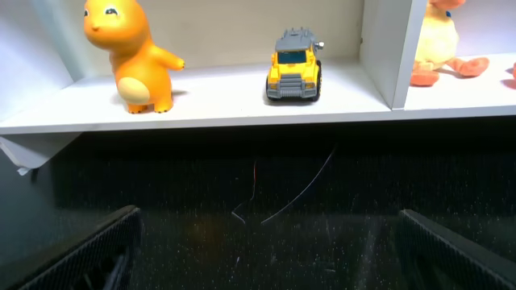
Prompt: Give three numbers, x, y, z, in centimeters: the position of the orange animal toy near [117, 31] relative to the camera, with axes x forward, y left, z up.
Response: (27.4, 14.2, 12.1)

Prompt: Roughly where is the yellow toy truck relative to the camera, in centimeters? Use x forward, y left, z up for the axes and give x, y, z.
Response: (28.5, -4.6, 8.0)

